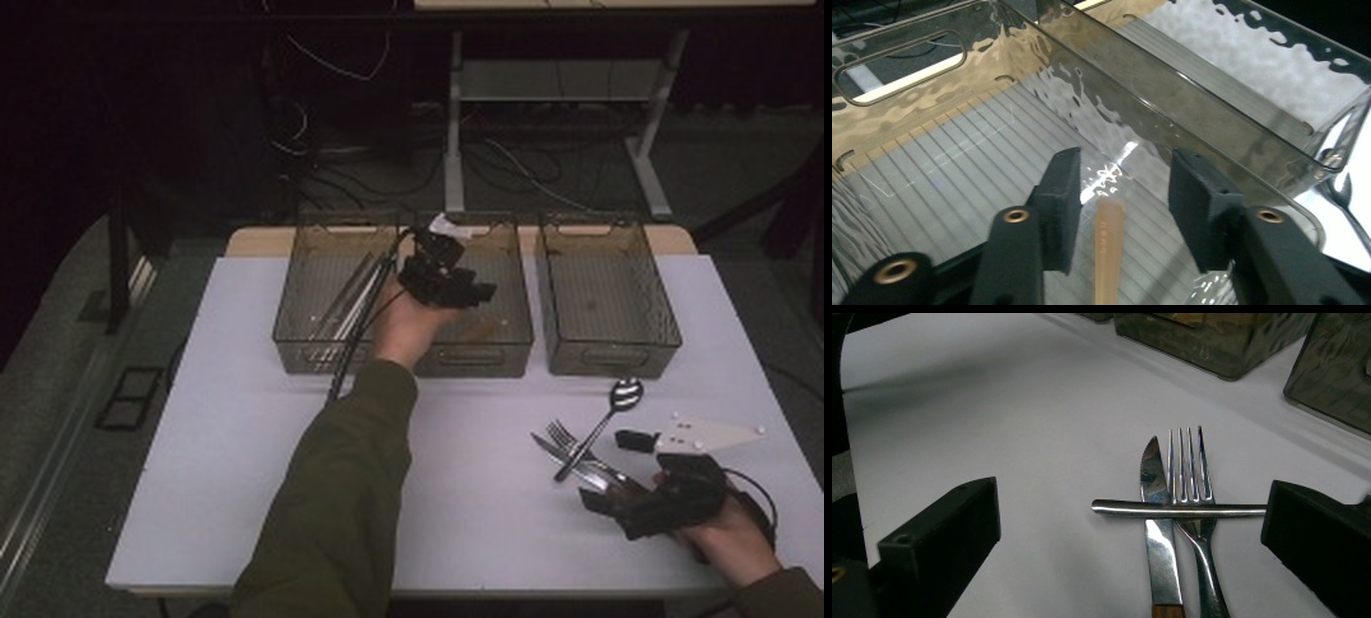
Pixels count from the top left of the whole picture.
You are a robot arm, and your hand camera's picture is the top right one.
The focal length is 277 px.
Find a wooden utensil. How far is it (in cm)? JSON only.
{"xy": [1108, 254], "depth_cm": 18.1}
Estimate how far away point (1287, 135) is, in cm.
26.6
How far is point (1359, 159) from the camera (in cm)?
25.4
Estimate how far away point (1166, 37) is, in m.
0.338
